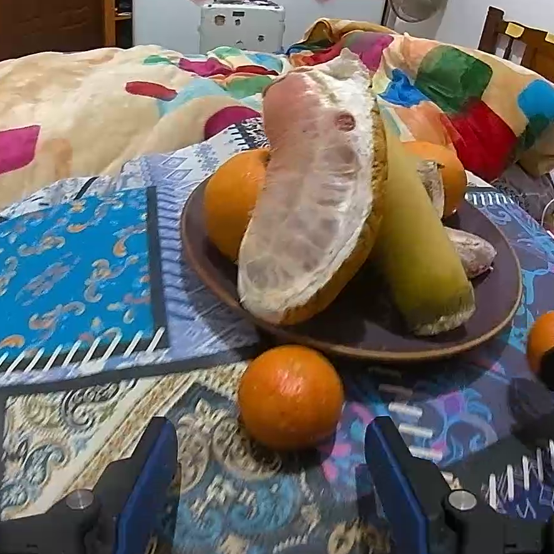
**Suppose the gripper picks items starting from the bottom of the frame and working up. Which of the small orange at column 290, row 396 or the pomelo wedge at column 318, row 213 does it pick second?**
the pomelo wedge

**Viewed upside down, would the small orange at column 290, row 396 look higher in the photo than the pomelo wedge?**
yes

**To remove the part of the dark plate at column 363, row 325 from the shot by discarding one half, right or left, which half goes?**
right

**With the gripper at the image centre, which of its sides is more likely to bump the dark plate at column 363, row 325, right or left?**
right

